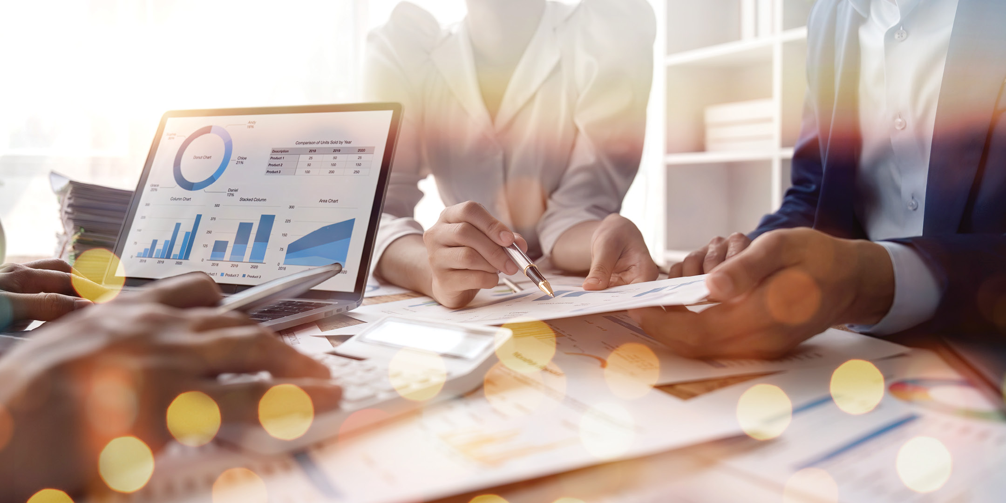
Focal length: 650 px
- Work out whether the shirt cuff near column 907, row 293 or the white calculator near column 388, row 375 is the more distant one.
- the shirt cuff
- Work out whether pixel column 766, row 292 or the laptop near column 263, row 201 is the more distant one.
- the laptop near column 263, row 201
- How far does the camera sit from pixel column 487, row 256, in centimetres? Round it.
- approx. 58 centimetres
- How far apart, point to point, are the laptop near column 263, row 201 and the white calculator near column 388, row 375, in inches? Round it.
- approx. 14 inches
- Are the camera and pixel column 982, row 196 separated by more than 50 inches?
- no
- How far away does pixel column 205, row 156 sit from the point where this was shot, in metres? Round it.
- approx. 0.71 metres
